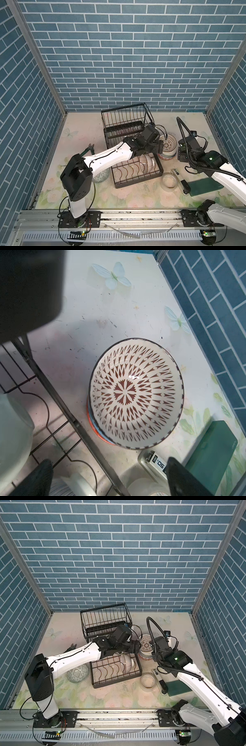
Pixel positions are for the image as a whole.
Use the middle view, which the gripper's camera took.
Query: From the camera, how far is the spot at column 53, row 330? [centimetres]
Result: 28.0
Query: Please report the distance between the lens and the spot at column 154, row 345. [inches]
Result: 6.6
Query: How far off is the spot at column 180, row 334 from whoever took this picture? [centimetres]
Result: 46.8
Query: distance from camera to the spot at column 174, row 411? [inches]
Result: 6.8
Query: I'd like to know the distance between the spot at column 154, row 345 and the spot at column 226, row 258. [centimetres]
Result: 46.6
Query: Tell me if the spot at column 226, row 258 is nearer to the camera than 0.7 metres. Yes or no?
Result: yes
